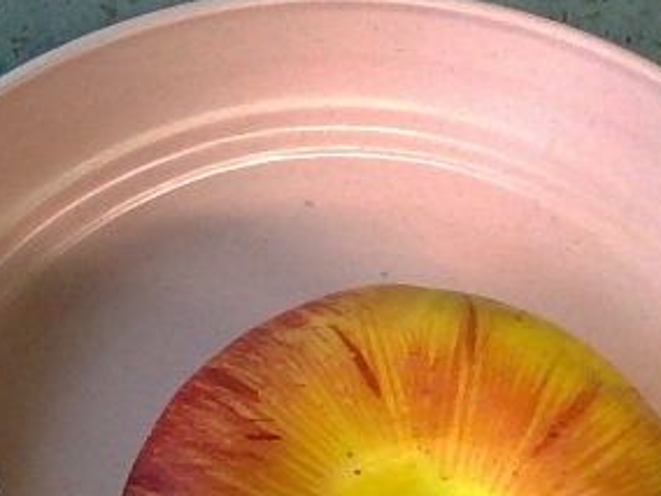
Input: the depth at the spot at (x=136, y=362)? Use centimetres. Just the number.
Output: 15.8
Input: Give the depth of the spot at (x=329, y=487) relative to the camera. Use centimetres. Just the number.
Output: 9.2
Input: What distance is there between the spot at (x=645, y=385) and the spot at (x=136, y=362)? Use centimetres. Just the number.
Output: 8.9
